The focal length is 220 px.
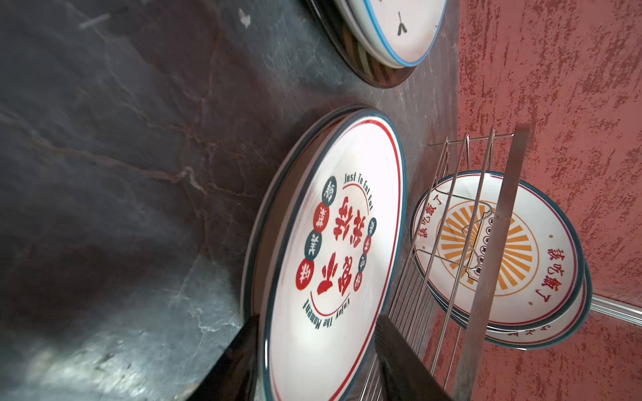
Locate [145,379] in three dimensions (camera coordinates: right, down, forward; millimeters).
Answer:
(-76, 74, 99)

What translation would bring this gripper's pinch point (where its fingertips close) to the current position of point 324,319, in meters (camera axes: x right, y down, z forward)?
(0.005, 0.033, 0.074)

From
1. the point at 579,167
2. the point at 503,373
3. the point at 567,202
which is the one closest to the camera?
the point at 579,167

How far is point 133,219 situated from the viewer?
8.6 centimetres

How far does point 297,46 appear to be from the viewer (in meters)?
0.130

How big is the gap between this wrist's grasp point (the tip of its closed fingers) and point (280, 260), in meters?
0.031

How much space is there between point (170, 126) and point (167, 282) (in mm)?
62

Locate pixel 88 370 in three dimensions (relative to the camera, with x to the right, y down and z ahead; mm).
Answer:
(-85, 59, 83)

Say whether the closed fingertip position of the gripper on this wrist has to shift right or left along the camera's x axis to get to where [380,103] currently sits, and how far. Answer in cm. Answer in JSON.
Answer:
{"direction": "right", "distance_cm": 6.0}

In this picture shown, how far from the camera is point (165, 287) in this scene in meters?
0.099

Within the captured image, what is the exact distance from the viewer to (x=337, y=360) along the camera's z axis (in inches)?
7.00

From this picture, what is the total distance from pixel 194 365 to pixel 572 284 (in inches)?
14.23

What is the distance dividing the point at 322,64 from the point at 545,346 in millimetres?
397

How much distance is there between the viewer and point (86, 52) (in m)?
0.070

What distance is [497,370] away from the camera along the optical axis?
65.6 centimetres

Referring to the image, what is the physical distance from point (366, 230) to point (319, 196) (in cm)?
7.9

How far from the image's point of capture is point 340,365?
180 millimetres

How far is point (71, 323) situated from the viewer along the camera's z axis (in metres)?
0.078

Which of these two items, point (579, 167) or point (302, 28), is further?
point (579, 167)

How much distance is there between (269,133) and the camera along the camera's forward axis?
4.97 inches

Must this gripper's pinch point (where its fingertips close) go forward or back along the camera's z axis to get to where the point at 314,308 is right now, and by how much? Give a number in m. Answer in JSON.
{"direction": "forward", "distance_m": 0.063}

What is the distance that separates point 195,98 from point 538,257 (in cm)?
37.1

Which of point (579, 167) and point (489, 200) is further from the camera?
point (579, 167)

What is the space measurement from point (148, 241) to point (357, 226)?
0.481 ft

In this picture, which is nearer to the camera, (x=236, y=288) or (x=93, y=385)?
(x=93, y=385)

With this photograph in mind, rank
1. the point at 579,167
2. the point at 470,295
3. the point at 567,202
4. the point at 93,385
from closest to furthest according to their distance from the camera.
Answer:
the point at 93,385 → the point at 470,295 → the point at 579,167 → the point at 567,202

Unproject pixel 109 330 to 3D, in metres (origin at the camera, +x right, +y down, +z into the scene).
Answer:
(-0.080, 0.047, 0.086)
